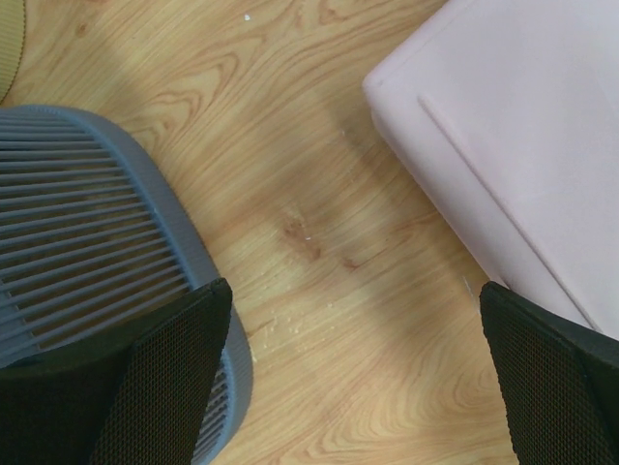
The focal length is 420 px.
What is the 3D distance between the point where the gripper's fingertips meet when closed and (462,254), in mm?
85

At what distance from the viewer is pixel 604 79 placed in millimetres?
118

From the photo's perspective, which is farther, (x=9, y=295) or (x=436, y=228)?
(x=436, y=228)

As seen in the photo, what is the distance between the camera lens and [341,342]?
0.234 m

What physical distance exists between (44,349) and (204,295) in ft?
0.250

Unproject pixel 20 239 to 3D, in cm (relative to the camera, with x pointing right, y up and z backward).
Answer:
(-11.0, -0.3, -17.3)

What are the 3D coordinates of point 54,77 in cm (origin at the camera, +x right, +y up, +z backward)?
(-15.0, 9.1, -26.5)

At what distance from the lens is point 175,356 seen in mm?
110

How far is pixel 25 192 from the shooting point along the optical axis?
186mm

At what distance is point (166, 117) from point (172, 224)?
0.061 metres

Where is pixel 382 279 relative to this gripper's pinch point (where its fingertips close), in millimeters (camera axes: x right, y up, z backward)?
(23, -5, -73)

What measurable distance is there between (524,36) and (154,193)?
0.194 metres

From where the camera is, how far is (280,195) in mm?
232

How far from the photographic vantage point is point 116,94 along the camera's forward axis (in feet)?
0.832

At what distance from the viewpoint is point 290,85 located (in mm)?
220

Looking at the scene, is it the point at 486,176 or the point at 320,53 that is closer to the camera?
the point at 486,176

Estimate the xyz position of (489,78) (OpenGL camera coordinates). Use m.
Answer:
(0.058, 0.049, -0.128)

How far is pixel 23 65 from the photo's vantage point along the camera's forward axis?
27.0 cm

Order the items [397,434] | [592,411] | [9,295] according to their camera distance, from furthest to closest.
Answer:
[397,434] → [9,295] → [592,411]

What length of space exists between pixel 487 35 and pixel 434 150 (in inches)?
1.58

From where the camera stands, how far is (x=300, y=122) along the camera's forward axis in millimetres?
222

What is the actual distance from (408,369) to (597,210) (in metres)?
0.137

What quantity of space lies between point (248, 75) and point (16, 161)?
112 mm

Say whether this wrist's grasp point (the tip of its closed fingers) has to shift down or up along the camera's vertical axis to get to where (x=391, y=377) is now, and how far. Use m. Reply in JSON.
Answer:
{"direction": "down", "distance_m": 0.061}

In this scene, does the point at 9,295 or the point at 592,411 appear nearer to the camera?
the point at 592,411

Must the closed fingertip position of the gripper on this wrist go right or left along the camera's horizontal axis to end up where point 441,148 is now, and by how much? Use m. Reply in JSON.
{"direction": "right", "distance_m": 0.027}

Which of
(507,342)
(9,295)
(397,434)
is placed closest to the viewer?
(507,342)
